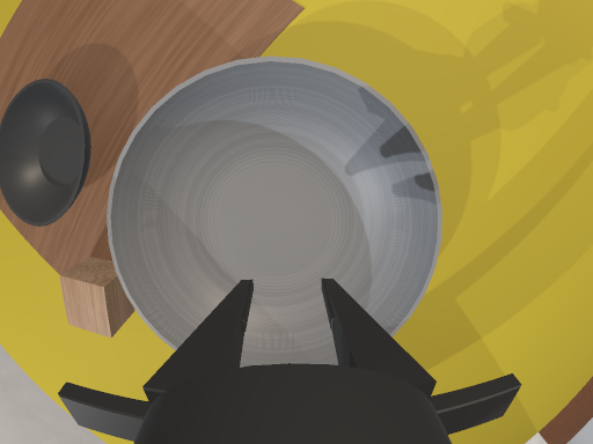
- Depth reading at the bowl at (273, 206)? Don't use digits.
- Twenty centimetres.
- Tell me the distance between the camera and the cube at (95, 297). Don't use digits.
- Seventeen centimetres.
- Depth-wise, which is further back, point (50, 128) or point (118, 390)?
- Point (118, 390).
